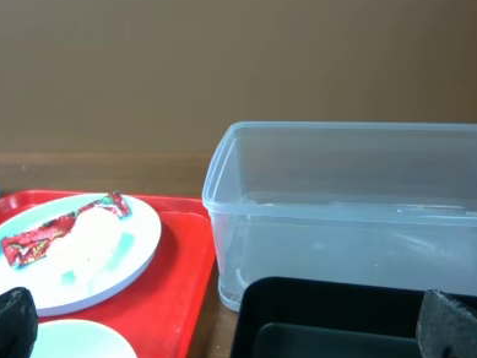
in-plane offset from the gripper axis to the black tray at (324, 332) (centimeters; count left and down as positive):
[-7.5, 17.8]
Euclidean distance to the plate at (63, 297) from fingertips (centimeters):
30.6
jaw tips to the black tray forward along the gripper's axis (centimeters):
15.5
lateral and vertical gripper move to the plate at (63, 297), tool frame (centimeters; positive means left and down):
[14.6, 18.4]
